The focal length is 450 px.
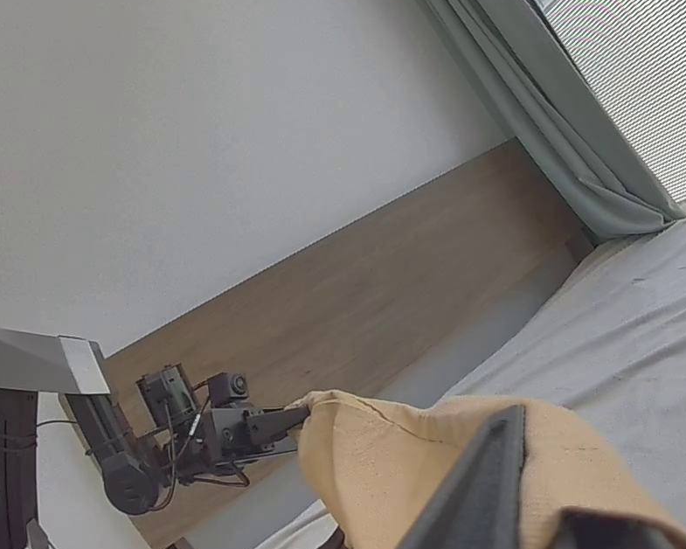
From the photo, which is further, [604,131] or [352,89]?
[352,89]

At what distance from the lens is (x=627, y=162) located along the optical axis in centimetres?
109.8

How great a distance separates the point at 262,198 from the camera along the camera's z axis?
4.019 ft

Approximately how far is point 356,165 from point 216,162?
381 mm

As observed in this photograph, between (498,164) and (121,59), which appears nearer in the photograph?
(121,59)

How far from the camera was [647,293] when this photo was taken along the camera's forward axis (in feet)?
2.650

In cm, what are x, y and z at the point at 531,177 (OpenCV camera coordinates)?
(60.5, -31.1, 137.0)

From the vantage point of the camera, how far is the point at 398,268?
3.988ft

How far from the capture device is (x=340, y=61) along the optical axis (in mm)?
1352

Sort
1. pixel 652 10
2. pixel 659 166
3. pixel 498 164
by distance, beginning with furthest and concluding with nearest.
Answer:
pixel 498 164 > pixel 659 166 > pixel 652 10

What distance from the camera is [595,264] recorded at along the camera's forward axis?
119.7 cm

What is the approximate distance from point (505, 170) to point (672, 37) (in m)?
0.665

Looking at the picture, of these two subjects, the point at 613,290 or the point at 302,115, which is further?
the point at 302,115

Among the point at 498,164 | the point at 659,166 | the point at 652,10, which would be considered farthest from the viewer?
the point at 498,164

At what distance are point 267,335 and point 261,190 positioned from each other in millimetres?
372

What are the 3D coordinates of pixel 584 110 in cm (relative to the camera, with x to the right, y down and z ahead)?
(67.7, -46.6, 111.7)

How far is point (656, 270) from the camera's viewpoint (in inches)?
34.01

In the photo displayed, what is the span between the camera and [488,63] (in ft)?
4.199

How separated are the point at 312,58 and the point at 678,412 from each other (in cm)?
131.7

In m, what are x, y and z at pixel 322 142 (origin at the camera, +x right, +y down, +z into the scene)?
(-0.068, -0.366, 1.289)

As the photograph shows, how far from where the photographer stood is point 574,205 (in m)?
1.248

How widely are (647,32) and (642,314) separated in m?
0.814

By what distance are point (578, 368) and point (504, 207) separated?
0.693 metres
